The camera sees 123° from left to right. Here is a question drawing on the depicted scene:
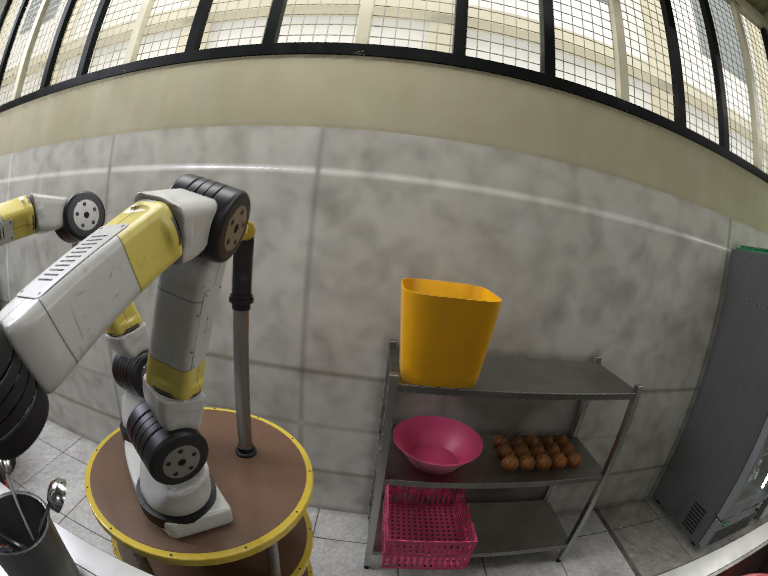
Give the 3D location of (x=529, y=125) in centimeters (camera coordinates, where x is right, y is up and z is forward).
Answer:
(61.2, 68.3, 131.7)

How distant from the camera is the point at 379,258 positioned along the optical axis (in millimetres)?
1419

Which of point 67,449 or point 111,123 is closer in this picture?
point 111,123

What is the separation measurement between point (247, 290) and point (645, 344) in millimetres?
1801

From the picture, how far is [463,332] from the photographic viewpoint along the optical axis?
3.483 ft

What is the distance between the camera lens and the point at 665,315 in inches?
56.69

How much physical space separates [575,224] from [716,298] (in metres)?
1.119

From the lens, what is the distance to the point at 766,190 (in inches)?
50.98

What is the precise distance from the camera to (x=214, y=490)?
1.892 ft

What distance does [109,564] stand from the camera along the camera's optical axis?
0.387 metres

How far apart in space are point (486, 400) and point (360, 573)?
3.273 feet

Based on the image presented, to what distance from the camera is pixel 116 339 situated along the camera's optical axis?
0.634 m

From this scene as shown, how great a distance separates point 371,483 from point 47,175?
2517mm

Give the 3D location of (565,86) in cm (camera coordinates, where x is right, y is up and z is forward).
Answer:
(80.1, 88.9, 126.8)

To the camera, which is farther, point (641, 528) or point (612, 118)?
point (641, 528)

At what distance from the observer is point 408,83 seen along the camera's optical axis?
1.299 m

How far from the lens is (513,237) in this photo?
139.4 centimetres

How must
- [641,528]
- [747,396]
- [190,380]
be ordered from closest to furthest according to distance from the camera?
[190,380] < [747,396] < [641,528]

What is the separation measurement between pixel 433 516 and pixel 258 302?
4.311 feet

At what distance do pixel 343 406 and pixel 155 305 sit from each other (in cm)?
122.5

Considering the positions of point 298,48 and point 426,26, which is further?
point 426,26

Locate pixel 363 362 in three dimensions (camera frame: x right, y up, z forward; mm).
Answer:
(-87, -316, 1497)

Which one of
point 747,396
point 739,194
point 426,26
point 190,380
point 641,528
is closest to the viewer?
point 190,380
